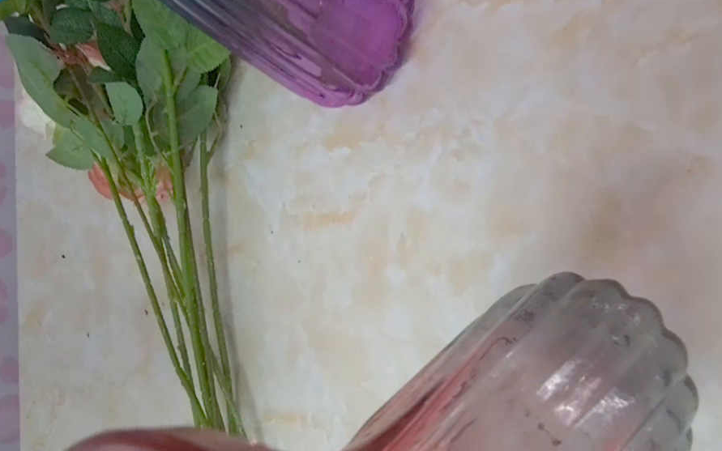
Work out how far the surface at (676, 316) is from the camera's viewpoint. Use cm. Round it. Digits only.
26
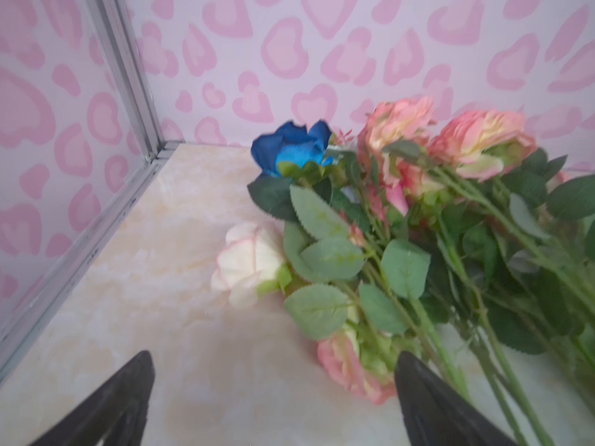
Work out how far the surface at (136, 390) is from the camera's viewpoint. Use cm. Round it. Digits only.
8
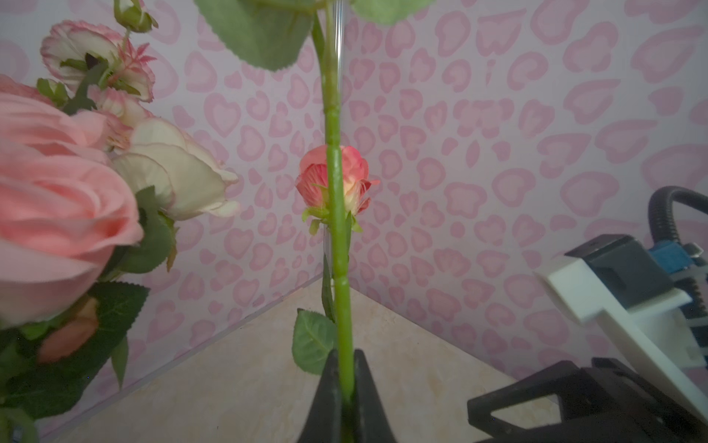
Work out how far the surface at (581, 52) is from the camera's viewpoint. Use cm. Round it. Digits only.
41
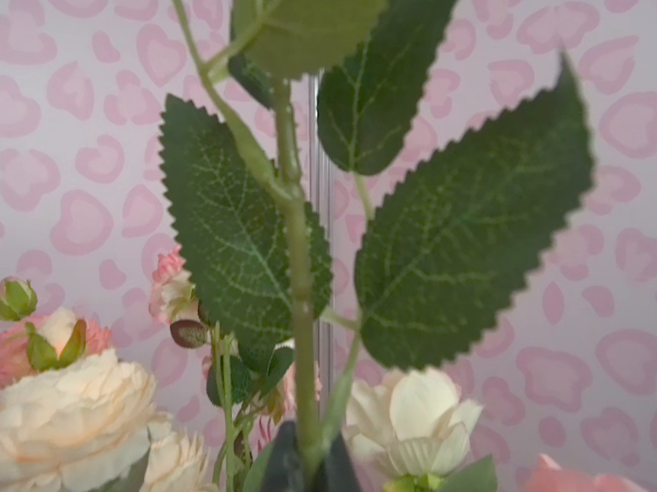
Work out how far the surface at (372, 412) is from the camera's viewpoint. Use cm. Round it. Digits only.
27
